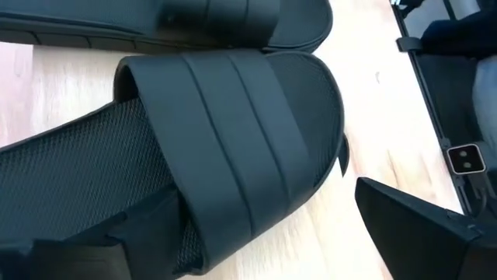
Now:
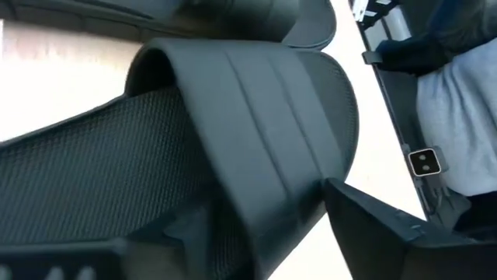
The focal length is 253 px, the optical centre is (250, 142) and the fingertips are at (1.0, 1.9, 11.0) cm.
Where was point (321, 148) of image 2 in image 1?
[285, 147]
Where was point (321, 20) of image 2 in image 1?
[315, 18]
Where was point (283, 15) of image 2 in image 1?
[263, 17]
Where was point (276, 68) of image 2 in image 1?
[241, 77]
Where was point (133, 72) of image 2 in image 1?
[117, 83]
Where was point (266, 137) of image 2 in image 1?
[223, 139]
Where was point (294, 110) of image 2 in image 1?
[257, 115]
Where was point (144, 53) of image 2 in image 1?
[121, 68]
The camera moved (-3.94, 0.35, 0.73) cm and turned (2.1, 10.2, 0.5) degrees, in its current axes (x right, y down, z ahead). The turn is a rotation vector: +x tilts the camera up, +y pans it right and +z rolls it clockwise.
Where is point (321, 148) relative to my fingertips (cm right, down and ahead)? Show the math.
Match in image 1: (285, 147)
Lens distortion: small
With the camera's turn undone = (285, 147) rotated by (-2.1, -10.2, -0.5) degrees = (240, 156)
Parallax in x = 240 - 321 = -81 px
Pixels from centre = 240 - 250 = -10 px
Depth = (focal length × move right - pixels from centre × move ahead) / parallax = (253 × (-3.94) - (-10) × 0.73) / (-81) = (-996.82 - (-7.3)) / (-81) = -989.52 / (-81) = 12.2 cm
Right of the camera = (x - centre x) × depth / focal length = (321 - 250) × 12.2 / 253 = 3.4 cm
Down from the camera = (y - centre y) × depth / focal length = (148 - 142) × 12.2 / 253 = 0.3 cm
Offset = (right, down, depth) - fingertips = (3.4, 0.3, 12.2) - (1.0, 1.9, 11.0) = (2.4, -1.6, 1.2) cm
Would closing now pinch that exact spot? no
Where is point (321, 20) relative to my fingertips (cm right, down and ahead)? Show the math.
Match in image 1: (315, 18)
Lens distortion: small
With the camera's turn undone = (315, 18) rotated by (-2.1, -10.2, -0.5) degrees = (267, 32)
Parallax in x = 267 - 321 = -54 px
Pixels from centre = 267 - 250 = 17 px
Depth = (focal length × move right - pixels from centre × move ahead) / parallax = (253 × (-3.94) - 17 × 0.73) / (-54) = (-996.82 - 12.41) / (-54) = -1009.23 / (-54) = 18.7 cm
Right of the camera = (x - centre x) × depth / focal length = (321 - 250) × 18.7 / 253 = 5.2 cm
Down from the camera = (y - centre y) × depth / focal length = (20 - 142) × 18.7 / 253 = -9.0 cm
Offset = (right, down, depth) - fingertips = (5.2, -9.0, 18.7) - (1.0, 1.9, 11.0) = (4.2, -10.9, 7.7) cm
Would closing now pinch that exact spot? no
